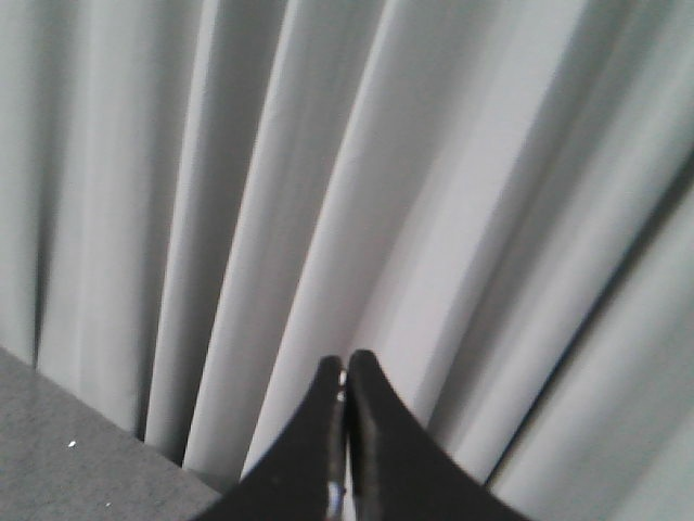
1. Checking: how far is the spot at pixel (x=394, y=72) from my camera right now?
Close to 447 millimeters.
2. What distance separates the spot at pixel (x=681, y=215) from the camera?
412 millimeters, roughly.
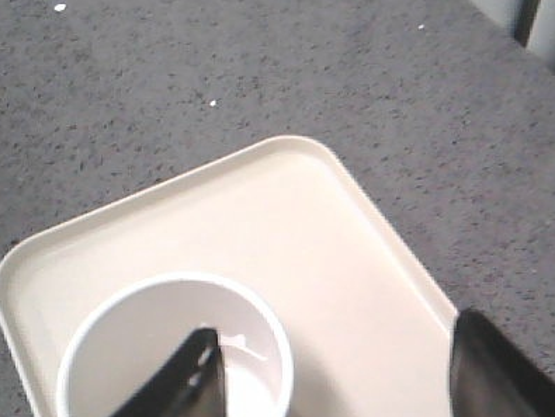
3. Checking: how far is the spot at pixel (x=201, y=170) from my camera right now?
Close to 449 millimeters.
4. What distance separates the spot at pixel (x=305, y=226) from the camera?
437 millimeters, roughly.
